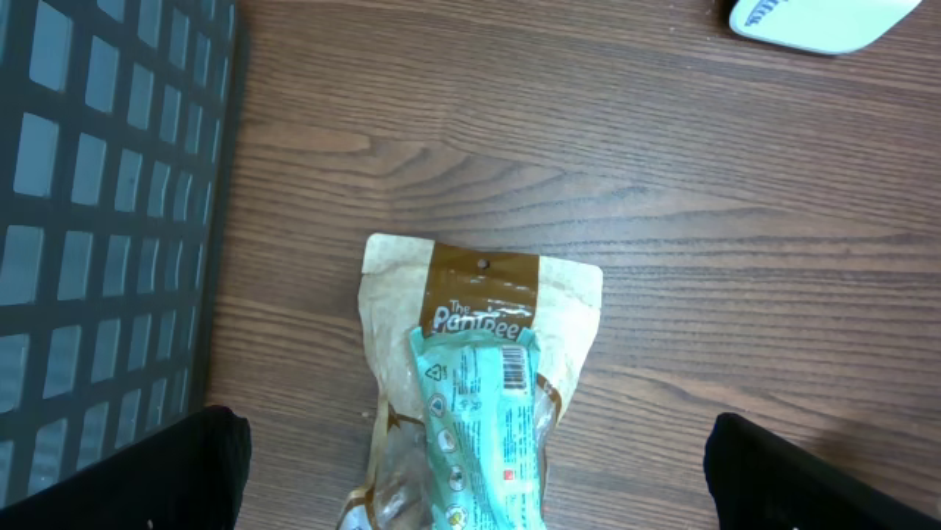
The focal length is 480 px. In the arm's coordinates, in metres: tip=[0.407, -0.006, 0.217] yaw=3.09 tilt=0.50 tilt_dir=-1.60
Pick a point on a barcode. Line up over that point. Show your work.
Barcode: at (515, 352)
Where the gripper would land: (472, 337)
Gap right in the picture ≈ 0.024 m
Gap up in the picture ≈ -0.009 m
Picture right, in the arm's axes = (cos(yaw), sin(yaw)) = (cos(3.09), sin(3.09)) = (-0.999, 0.052)
Picture up, in the arm's axes = (-sin(yaw), cos(yaw)) = (-0.052, -0.999)
Move = gap right × picture right + gap up × picture up = 0.024 × (-0.999, 0.052) + (-0.009) × (-0.052, -0.999) = (-0.024, 0.010) m
Goal = tip + move = (0.407, -0.006) + (-0.024, 0.010) = (0.383, 0.004) m
Length of the move = √((-0.024)² + 0.010²) = 0.026 m
Lined up to begin with (within 0.02 m)? 0.026 ≥ 0.02, so no
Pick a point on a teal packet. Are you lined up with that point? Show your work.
Teal packet: at (475, 365)
Where the gripper would land: (472, 337)
Gap right in the picture ≈ 0.002 m
Gap up in the picture ≈ -0.015 m
Picture right, in the arm's axes = (cos(yaw), sin(yaw)) = (cos(3.09), sin(3.09)) = (-0.999, 0.052)
Picture up, in the arm's axes = (-sin(yaw), cos(yaw)) = (-0.052, -0.999)
Move = gap right × picture right + gap up × picture up = 0.002 × (-0.999, 0.052) + (-0.015) × (-0.052, -0.999) = (-0.001, 0.015) m
Goal = tip + move = (0.407, -0.006) + (-0.001, 0.015) = (0.406, 0.009) m
Length of the move = √((-0.001)² + 0.015²) = 0.015 m
Lined up (within 0.02 m)? 0.015 < 0.02, so yes
